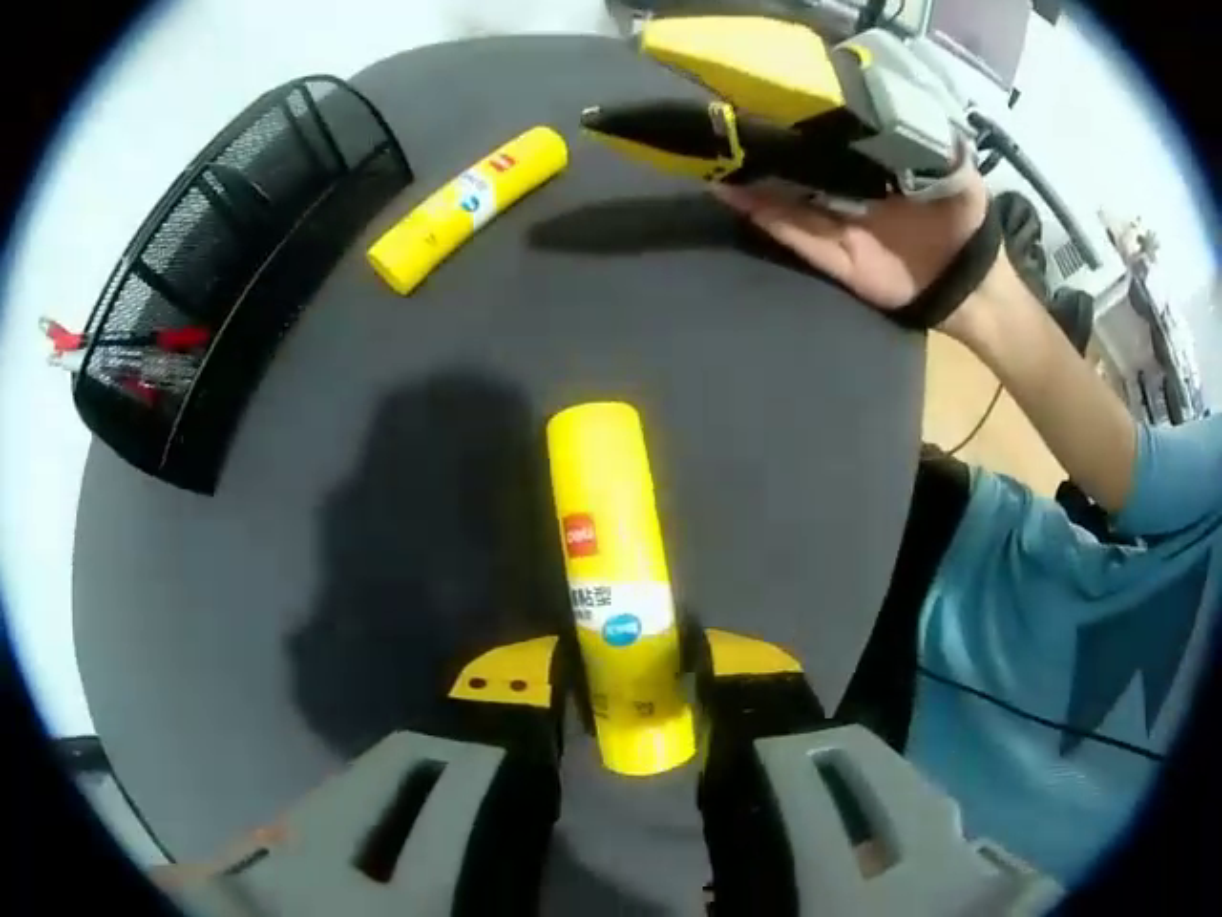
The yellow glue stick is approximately 3.0 cm in width.
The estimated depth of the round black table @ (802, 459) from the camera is 14.4 cm.
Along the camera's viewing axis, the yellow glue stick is 10.8 cm out.
